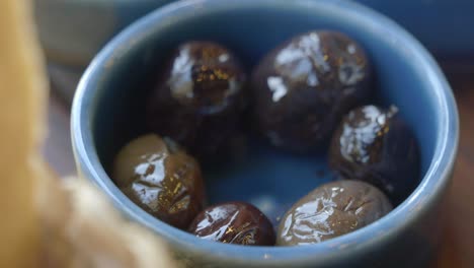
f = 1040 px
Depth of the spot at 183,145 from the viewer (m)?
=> 0.184m.
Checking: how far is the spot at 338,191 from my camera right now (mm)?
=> 166mm.
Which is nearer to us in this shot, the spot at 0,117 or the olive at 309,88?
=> The spot at 0,117.
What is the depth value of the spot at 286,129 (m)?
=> 0.184m.
